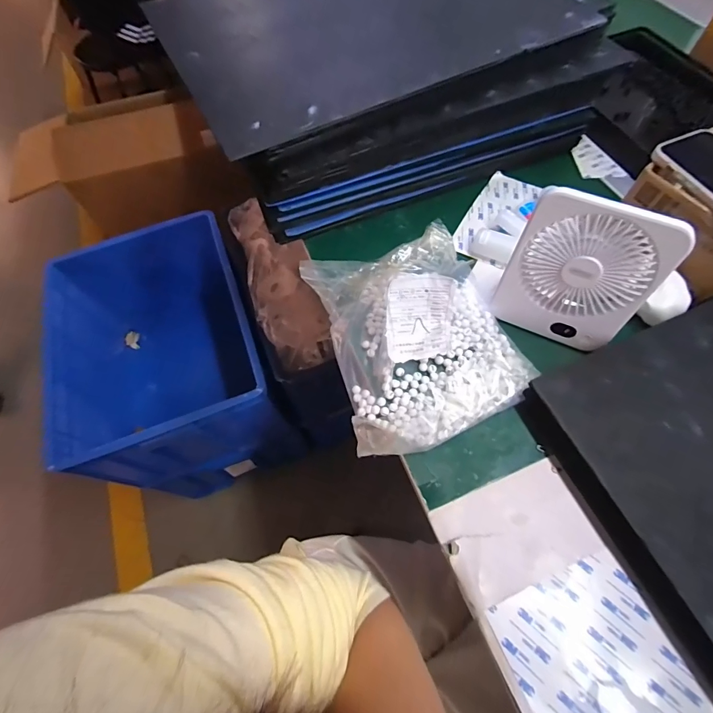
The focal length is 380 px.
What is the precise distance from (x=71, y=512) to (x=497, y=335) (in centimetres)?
144.9

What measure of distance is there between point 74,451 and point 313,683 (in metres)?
0.734

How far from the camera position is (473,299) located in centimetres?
45.8

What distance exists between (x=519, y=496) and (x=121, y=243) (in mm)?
1035

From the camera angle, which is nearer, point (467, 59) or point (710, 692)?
point (710, 692)

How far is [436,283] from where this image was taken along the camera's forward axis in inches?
15.78

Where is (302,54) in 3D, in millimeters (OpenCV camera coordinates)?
(-67, -374, 473)

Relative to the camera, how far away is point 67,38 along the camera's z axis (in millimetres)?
1841

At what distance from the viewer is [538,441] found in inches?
15.63

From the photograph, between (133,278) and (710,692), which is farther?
(133,278)

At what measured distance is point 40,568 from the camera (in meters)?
1.153

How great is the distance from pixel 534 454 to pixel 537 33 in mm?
489

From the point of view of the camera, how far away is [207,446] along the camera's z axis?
0.816 metres

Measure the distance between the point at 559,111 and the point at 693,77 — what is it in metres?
0.343

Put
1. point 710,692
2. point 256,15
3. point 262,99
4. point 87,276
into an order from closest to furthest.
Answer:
point 710,692, point 262,99, point 256,15, point 87,276

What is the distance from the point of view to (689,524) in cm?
31.9

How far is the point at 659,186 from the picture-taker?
1.384 feet

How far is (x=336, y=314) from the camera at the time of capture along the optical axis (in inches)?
17.20

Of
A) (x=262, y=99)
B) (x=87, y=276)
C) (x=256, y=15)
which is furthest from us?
(x=87, y=276)

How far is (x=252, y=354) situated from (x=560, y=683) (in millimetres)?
656

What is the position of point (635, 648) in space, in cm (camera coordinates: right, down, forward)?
(22.9, 24.0, 31.3)

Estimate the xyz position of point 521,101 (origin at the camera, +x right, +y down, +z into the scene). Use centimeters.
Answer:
(20.7, -32.0, 47.9)
